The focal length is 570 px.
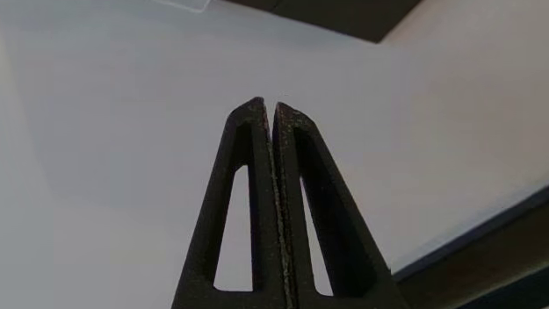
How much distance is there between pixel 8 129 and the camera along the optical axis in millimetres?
278

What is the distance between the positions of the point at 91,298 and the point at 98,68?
0.962 ft

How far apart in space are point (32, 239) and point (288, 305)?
338mm

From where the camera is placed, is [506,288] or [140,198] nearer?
[140,198]

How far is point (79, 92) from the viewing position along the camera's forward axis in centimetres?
26.4

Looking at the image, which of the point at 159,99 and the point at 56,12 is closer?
the point at 56,12

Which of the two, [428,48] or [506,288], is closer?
[428,48]

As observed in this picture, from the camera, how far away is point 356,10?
0.23 metres

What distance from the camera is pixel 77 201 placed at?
345 mm

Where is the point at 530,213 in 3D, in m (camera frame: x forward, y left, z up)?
(0.442, -0.188, -0.044)

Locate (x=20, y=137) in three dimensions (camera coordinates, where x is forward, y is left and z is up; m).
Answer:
(0.285, 0.132, 0.009)

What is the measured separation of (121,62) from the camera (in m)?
0.25

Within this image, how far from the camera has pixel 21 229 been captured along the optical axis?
0.36 metres

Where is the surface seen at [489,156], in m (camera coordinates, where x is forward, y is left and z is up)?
(0.369, -0.133, -0.001)

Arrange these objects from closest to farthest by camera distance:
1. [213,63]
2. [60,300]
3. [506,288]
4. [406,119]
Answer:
[213,63], [406,119], [60,300], [506,288]

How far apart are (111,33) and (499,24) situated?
0.17 metres

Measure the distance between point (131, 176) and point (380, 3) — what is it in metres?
0.17

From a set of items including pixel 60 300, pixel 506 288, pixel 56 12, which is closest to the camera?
pixel 56 12

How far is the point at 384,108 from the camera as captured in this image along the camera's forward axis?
1.020 feet

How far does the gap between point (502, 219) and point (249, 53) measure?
0.912 feet

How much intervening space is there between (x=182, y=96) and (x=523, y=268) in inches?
18.89

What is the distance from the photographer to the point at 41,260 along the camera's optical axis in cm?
40.5

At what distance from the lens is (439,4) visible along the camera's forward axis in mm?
246
